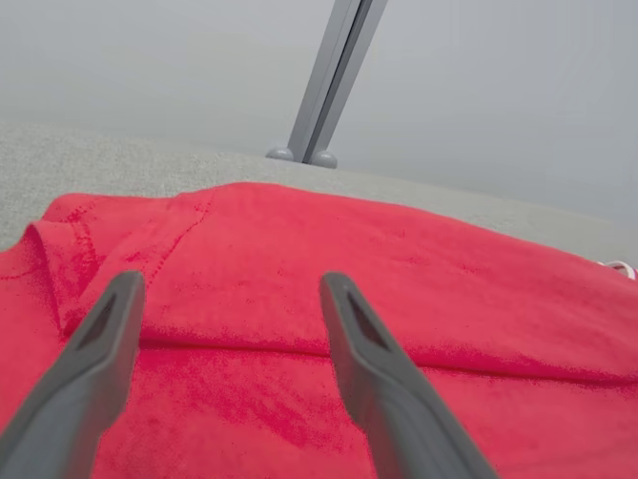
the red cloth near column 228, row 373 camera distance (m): 0.165
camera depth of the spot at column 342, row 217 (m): 0.247
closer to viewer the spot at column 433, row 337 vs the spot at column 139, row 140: spot at column 433, row 337
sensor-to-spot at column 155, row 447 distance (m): 0.137
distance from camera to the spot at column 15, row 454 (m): 0.057
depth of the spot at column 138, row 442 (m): 0.137
